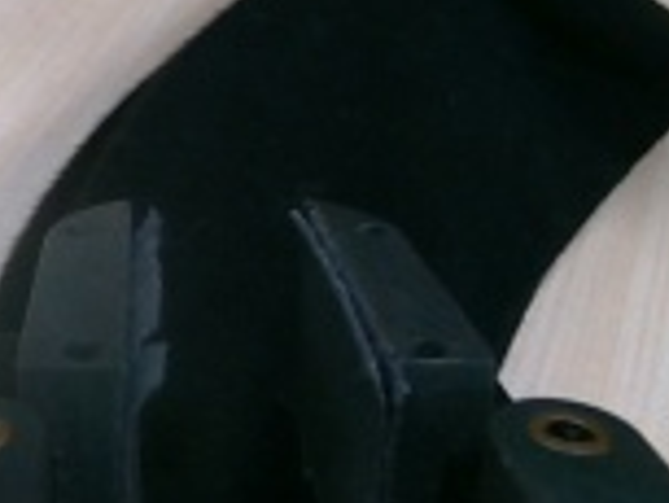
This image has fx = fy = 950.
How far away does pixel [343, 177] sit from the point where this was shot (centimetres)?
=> Looks like 17.5 centimetres.
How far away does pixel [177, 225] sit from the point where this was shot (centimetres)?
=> Looks like 15.0 centimetres.
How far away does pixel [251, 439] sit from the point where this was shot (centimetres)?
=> Looks like 13.3 centimetres.
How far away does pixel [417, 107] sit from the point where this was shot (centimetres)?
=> Looks like 19.2 centimetres.
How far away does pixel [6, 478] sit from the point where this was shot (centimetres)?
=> Looks like 6.2 centimetres.
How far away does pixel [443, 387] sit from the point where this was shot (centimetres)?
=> Looks like 7.5 centimetres.
